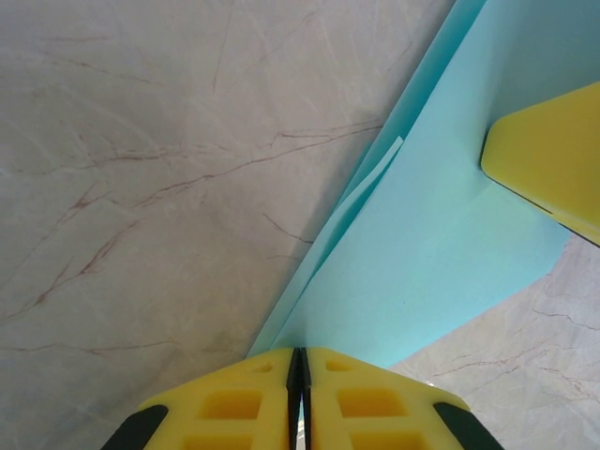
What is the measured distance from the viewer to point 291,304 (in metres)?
0.09

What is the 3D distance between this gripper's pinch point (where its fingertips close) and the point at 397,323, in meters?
0.03

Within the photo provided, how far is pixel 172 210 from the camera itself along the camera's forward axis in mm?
70

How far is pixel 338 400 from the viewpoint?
6.6 centimetres

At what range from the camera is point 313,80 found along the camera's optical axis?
76 mm

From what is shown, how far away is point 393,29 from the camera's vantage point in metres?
0.08

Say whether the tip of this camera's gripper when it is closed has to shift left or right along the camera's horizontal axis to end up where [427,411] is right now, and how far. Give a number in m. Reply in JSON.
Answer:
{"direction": "right", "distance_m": 0.021}

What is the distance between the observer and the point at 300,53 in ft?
0.24

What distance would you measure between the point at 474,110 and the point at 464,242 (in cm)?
3.8

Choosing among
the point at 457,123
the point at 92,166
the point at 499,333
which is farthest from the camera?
the point at 499,333

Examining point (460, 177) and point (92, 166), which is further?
point (460, 177)

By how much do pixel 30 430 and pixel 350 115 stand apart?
90mm

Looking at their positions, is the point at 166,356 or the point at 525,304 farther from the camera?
the point at 525,304

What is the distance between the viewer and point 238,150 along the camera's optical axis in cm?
7.3

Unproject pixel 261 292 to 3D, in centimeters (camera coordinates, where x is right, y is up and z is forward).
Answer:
(-0.8, -1.5, 8.4)

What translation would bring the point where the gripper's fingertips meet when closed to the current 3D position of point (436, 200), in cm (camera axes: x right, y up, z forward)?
(3.8, 4.2, 0.8)

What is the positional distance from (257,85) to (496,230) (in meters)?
0.09

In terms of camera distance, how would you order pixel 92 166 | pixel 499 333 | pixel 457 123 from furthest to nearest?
1. pixel 499 333
2. pixel 457 123
3. pixel 92 166

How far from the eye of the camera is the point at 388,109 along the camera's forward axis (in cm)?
8.7

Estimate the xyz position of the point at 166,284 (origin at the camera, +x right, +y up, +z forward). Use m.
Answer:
(-0.026, -0.012, 0.074)

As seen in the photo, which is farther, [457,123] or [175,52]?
[457,123]

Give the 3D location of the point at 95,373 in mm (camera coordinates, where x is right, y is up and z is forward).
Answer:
(-39, -29, 72)

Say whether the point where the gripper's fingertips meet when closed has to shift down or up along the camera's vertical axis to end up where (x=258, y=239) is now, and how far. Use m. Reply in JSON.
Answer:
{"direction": "up", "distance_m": 0.032}

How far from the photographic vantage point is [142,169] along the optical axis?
6.6 cm

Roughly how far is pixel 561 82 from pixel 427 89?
0.180 feet

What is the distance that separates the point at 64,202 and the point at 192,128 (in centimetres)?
2.5

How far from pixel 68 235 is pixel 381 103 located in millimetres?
70
